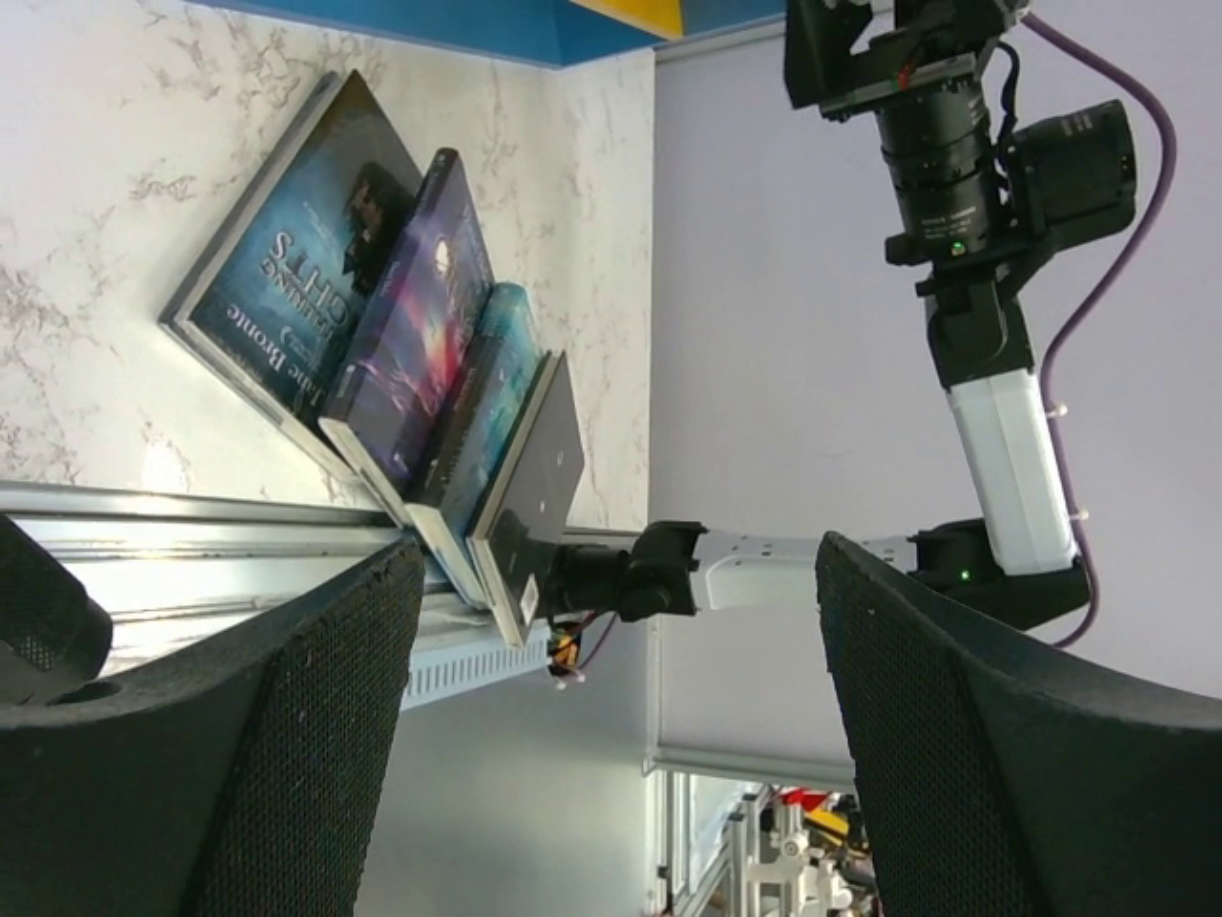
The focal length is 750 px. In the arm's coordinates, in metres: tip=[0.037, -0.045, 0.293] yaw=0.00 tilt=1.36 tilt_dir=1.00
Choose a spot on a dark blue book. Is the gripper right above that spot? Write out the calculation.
Dark blue book: pixel (270, 306)
Where the gripper would land: left of the image
Error right in the image ≈ 0.159 m
Error up in the image ≈ 0.126 m
Image right, in the arm's axes = (cos(yaw), sin(yaw)) = (cos(0.00), sin(0.00)) = (1.000, 0.000)
Image up, in the arm's axes = (-sin(yaw), cos(yaw)) = (0.000, 1.000)
Move = error right · image right + error up · image up = 0.159 · (1.000, 0.000) + 0.126 · (0.000, 1.000) = (0.159, 0.126) m
Target = tip + move = (0.037, -0.045) + (0.159, 0.126) = (0.196, 0.081) m
Distance to move = √(0.159² + 0.126²) = 0.203 m
Lined up (within 0.02 m)? 0.203 ≥ 0.02, so no
